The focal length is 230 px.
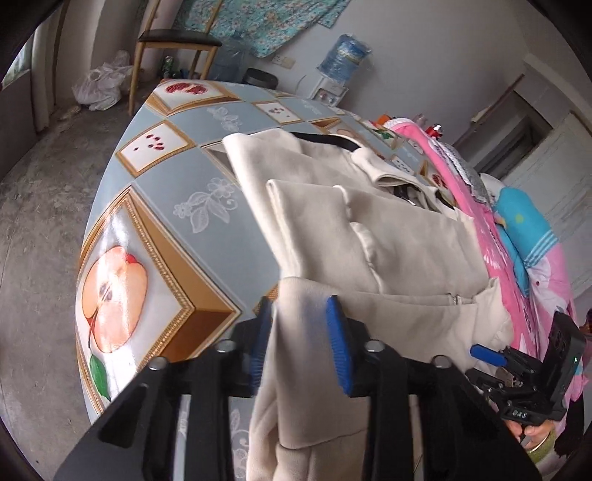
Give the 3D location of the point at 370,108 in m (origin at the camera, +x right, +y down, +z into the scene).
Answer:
(0.688, -1.301, 1.729)

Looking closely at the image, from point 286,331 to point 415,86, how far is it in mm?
2392

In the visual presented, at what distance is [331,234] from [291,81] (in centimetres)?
181.7

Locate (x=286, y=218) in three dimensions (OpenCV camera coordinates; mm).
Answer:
(-6, -20, 151)

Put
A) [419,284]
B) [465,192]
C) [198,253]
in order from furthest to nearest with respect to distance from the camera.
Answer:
1. [465,192]
2. [419,284]
3. [198,253]

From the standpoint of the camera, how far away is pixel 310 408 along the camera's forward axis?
9.6cm

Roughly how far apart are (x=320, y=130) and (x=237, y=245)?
10.36 inches

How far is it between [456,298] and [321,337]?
0.658 feet

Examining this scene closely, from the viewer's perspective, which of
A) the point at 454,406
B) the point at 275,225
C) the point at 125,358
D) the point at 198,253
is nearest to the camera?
the point at 454,406

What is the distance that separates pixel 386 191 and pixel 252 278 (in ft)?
0.779

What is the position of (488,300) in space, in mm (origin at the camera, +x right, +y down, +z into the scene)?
(306, 82, 257)

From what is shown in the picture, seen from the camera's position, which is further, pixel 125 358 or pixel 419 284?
pixel 419 284

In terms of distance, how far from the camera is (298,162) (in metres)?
0.206

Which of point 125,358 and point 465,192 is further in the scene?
point 465,192

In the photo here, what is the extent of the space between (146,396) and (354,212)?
0.198 m

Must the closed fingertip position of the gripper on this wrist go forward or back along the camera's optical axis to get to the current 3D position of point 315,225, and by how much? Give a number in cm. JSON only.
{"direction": "forward", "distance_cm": 3.2}

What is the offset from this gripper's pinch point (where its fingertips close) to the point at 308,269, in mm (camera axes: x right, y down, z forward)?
(8, -22, 8)

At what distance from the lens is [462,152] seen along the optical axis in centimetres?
228.7

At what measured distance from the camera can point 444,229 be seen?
31.5cm

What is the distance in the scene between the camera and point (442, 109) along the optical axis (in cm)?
174.1

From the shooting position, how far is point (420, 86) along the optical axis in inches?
59.24

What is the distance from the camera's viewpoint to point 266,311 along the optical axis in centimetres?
10.6

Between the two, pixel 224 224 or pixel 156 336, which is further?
pixel 224 224

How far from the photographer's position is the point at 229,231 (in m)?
0.153

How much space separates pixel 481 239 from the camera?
0.456 m

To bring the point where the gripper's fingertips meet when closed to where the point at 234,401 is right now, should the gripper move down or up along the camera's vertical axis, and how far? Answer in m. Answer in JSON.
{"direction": "down", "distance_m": 0.046}

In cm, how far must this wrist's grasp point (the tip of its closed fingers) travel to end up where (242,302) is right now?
3.2
